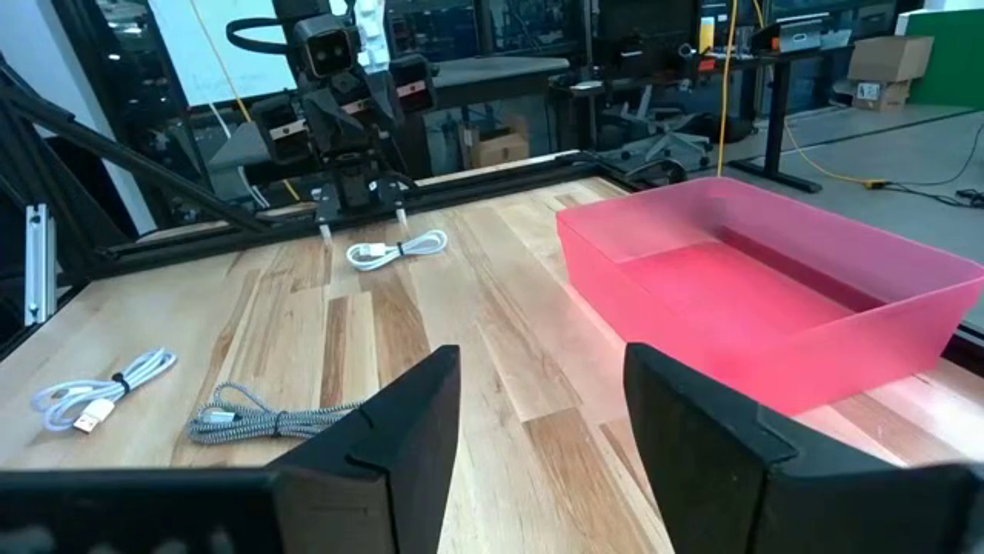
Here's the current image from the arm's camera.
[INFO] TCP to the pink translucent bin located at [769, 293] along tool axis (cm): 30.2
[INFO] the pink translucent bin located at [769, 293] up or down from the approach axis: down
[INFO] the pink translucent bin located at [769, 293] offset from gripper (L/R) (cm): 22.1 right
